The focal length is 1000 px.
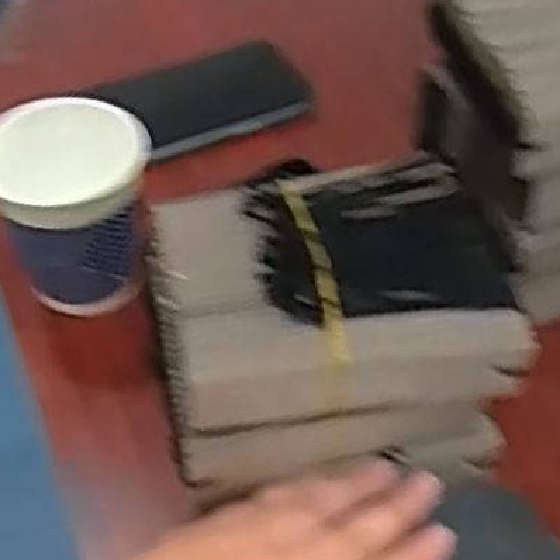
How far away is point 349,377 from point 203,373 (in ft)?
0.18

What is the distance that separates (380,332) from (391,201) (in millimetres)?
69

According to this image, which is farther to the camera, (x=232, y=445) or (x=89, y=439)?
(x=89, y=439)

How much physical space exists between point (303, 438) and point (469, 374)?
69 millimetres

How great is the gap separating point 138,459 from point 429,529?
0.17 metres

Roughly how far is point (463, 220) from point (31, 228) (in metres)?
0.19

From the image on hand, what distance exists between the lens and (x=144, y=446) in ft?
1.62

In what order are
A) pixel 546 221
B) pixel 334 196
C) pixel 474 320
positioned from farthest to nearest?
pixel 546 221, pixel 334 196, pixel 474 320

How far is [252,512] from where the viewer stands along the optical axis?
14.85 inches

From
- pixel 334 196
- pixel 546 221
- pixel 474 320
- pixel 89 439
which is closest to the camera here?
pixel 474 320

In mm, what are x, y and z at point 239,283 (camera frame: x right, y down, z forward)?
(-15, 1, 382)

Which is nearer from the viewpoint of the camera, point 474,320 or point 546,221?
point 474,320

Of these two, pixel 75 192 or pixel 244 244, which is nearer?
pixel 244 244

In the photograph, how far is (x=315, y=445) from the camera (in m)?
0.40

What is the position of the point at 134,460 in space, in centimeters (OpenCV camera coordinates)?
(-7.2, 9.0, 49.9)

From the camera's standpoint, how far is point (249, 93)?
0.61m

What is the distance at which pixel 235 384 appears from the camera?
1.187ft

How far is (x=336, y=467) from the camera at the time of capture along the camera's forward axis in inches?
16.14

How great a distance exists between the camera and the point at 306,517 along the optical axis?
0.38m

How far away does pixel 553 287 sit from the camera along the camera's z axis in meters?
0.50

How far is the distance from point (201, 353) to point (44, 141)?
166 millimetres

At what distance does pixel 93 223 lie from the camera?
18.23 inches

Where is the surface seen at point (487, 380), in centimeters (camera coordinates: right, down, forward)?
(7.9, 3.8, 37.9)
